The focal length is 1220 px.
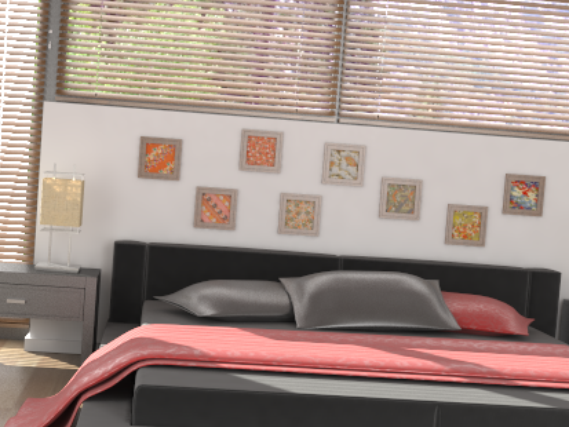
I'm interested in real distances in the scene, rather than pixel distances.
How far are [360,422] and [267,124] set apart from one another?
2.49 metres

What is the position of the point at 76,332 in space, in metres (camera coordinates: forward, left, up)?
(5.88, 1.01, -0.58)

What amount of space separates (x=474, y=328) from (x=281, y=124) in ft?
4.60

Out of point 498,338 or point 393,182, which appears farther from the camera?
point 393,182

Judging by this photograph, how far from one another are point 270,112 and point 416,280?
4.41 ft

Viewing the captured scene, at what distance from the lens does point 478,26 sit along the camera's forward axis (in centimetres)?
629

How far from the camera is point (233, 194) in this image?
591 cm

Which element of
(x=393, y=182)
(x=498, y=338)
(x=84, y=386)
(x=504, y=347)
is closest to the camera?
(x=84, y=386)

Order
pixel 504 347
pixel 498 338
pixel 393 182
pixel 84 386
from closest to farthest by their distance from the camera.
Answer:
pixel 84 386, pixel 504 347, pixel 498 338, pixel 393 182

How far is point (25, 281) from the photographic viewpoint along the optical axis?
540 cm

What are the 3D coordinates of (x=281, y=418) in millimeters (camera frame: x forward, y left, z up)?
(3667, 8, -617)

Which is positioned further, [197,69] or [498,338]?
[197,69]

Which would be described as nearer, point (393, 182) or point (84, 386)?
point (84, 386)

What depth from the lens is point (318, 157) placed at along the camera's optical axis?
235 inches

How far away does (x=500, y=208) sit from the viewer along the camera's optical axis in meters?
6.06

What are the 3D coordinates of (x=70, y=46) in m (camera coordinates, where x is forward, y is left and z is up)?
(6.14, 1.07, 0.84)

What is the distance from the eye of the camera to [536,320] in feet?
19.4

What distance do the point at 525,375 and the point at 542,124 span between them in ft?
8.17

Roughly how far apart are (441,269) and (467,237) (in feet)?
0.94

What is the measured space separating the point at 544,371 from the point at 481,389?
0.30 meters

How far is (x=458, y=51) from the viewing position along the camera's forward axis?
6298 millimetres

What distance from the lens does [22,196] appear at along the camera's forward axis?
6087 mm

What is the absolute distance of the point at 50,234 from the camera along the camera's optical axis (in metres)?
5.63
